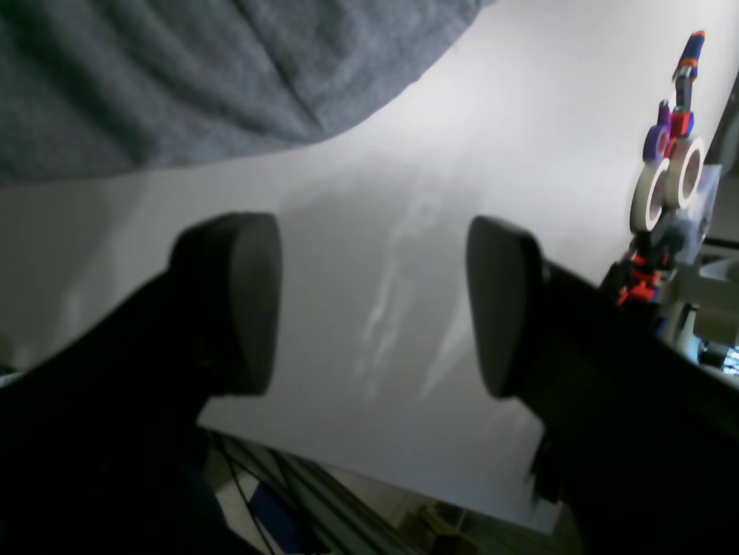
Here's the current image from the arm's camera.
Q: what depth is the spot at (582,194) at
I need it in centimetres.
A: 50.3 cm
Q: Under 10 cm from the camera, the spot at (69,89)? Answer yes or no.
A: no
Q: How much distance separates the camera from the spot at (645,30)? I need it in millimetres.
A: 515 mm
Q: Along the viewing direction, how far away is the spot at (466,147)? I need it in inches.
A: 12.4 in
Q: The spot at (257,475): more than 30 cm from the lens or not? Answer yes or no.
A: yes
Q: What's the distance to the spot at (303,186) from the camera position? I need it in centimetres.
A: 22.1 cm
